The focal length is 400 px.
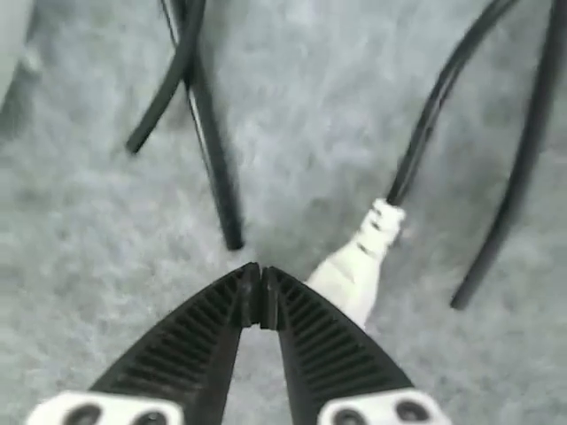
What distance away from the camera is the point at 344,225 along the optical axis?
12.4 cm

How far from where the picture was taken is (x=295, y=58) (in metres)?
0.107

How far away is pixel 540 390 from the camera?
147 millimetres

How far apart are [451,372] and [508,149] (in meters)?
0.080

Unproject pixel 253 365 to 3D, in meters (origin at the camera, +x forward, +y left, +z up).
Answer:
(0.146, 0.009, -0.057)

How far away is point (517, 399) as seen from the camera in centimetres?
14.8

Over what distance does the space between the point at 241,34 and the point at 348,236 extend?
6.6 centimetres

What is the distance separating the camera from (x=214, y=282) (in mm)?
115

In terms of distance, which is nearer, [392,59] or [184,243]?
[392,59]

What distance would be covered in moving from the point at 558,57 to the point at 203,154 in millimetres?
97

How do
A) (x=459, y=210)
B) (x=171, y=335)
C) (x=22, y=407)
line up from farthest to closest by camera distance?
(x=22, y=407) → (x=459, y=210) → (x=171, y=335)

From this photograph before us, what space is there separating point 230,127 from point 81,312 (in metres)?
0.082

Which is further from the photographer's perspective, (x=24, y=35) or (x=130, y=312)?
(x=130, y=312)

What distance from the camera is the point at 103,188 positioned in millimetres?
122

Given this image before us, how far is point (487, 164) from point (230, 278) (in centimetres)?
7.9

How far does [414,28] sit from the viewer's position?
4.06 inches

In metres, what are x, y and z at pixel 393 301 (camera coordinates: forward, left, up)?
(0.131, -0.037, -0.030)

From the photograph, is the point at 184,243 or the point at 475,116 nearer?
the point at 475,116

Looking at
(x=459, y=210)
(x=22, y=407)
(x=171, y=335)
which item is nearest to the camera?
(x=171, y=335)

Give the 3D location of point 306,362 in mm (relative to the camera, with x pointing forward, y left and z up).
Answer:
(90, -6, -34)

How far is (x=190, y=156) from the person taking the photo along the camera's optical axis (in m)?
0.119

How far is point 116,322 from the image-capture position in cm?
13.9

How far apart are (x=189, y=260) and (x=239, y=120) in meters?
0.049
